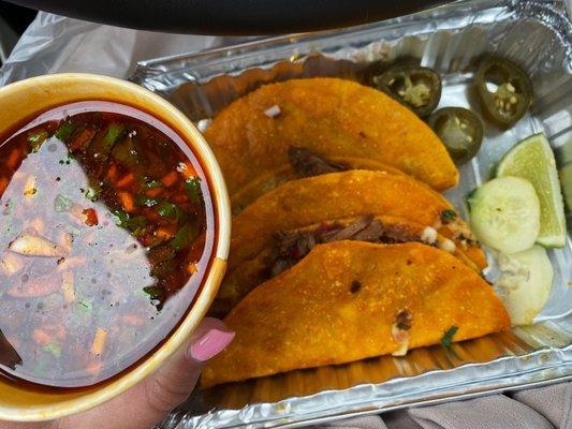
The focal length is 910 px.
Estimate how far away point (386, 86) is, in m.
0.425
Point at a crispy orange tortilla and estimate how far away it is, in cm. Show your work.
Position in the image: (354, 316)
Edges: (204, 370), (485, 282)
Apparent span = sqrt((485 - 204)^2 + (370 - 282)^2) = 294 px
Actual span: about 12.4 cm
Depth = focal length * actual span / apparent span = 910 * 12.4 / 294 = 38.4 cm
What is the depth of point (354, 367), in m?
0.386
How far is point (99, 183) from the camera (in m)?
0.305
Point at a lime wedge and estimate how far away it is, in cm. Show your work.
Position in the image: (543, 182)
Edges: (524, 139), (560, 247)
Apparent span = sqrt((560 - 524)^2 + (247 - 139)^2) = 114 px
Actual span: about 5.3 cm
Depth = focal length * actual span / apparent span = 910 * 5.3 / 114 = 42.3 cm
